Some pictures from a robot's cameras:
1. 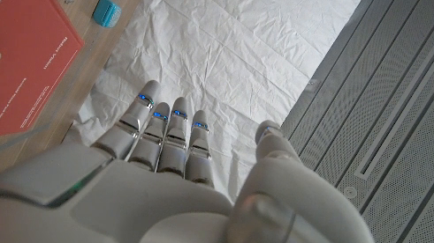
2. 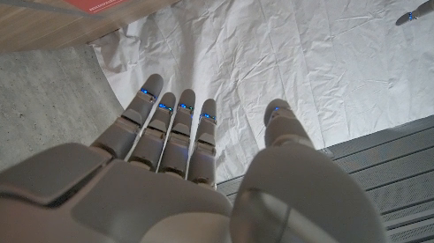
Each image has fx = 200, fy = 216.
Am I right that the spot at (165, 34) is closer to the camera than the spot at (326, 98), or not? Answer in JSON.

{"answer": true}

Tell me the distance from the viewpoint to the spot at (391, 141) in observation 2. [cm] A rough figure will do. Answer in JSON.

{"answer_cm": 193}

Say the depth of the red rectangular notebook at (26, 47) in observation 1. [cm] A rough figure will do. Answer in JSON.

{"answer_cm": 19}

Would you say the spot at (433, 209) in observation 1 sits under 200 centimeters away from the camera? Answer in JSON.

{"answer": true}

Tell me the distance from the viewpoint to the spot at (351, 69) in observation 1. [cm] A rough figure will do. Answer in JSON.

{"answer_cm": 181}

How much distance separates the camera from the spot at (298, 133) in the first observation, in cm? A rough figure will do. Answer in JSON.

{"answer_cm": 191}

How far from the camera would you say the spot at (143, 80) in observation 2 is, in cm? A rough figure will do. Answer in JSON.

{"answer_cm": 85}

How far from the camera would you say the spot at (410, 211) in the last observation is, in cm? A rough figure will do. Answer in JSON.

{"answer_cm": 138}

